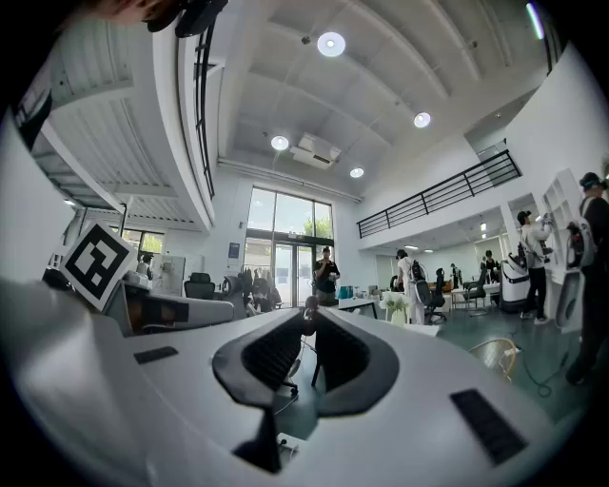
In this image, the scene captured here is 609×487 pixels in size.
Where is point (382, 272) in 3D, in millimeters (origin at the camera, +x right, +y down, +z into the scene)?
(3686, 1596, 6603)

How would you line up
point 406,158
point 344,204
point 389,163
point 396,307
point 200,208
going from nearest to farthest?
point 396,307, point 200,208, point 406,158, point 389,163, point 344,204

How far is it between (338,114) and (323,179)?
2.719 m

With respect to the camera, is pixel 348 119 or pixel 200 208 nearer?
pixel 200 208

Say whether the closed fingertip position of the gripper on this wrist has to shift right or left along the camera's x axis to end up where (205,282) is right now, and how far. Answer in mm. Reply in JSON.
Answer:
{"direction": "left", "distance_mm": 1836}

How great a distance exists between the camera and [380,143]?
15.477ft

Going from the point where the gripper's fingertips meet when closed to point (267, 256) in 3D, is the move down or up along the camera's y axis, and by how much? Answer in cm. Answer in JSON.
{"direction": "down", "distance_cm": 48.9}

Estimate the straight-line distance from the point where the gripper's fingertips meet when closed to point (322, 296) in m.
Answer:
2.924

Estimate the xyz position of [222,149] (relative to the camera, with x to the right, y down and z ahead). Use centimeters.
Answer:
(-282.5, -299.1, 384.5)

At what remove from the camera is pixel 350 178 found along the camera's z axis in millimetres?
6673

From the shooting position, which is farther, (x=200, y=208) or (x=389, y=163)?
(x=389, y=163)

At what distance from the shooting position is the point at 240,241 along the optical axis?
424.3 centimetres

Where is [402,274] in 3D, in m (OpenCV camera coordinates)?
(1.866, 0.668, 2.486)

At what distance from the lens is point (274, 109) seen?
11.596 feet

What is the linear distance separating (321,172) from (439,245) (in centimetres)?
632.5

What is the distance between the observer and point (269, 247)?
4.889 metres

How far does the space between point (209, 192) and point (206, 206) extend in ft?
4.299

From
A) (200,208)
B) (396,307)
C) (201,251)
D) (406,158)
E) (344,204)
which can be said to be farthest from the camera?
(344,204)

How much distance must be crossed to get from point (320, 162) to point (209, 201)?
12.626 ft

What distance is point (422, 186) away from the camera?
3.894m

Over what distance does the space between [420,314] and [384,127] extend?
19.585 ft

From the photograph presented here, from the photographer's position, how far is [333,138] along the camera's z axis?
4732mm

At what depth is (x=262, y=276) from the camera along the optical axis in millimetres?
4228

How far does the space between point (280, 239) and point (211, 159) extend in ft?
11.268

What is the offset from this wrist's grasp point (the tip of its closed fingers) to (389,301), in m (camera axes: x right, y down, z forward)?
(0.462, 0.285, 0.597)

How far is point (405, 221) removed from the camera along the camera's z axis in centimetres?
435.7

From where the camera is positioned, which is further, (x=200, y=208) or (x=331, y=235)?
(x=331, y=235)
